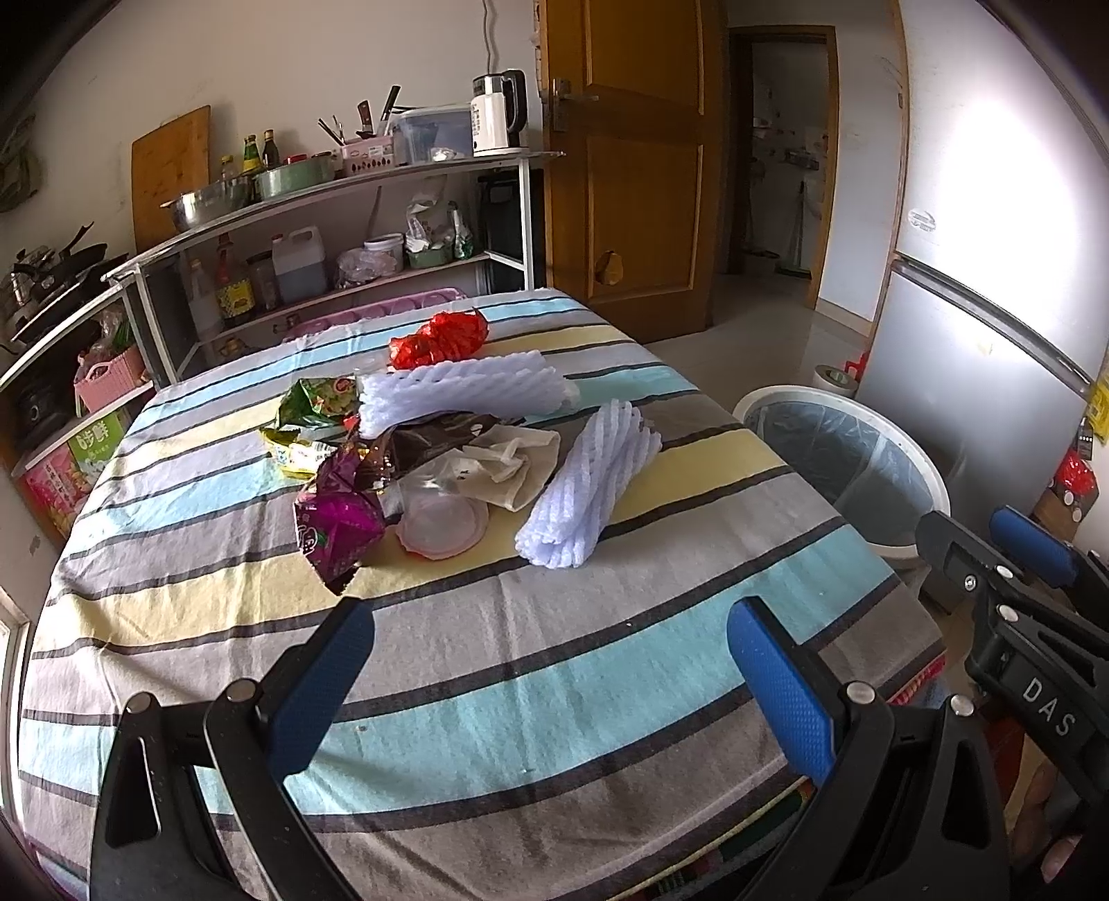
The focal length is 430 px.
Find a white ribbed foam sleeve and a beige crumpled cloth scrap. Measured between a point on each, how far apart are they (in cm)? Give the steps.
White ribbed foam sleeve: pixel (590, 482), depth ≈ 19.7 cm
Beige crumpled cloth scrap: pixel (517, 461), depth ≈ 20.1 cm
Offset across the image ≈ 3.5 cm
Depth offset = 20.1 - 19.7 = 0.4 cm
Straight-line distance = √(offset across the image² + depth offset²) = √(3.5² + 0.4²) = 3.5 cm
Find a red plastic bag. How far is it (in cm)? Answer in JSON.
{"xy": [437, 340], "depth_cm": 30.7}
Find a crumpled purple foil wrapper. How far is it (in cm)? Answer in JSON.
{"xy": [337, 531], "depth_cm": 18.0}
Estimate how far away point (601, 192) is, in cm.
112.1
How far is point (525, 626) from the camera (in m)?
0.175
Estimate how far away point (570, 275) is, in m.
1.265
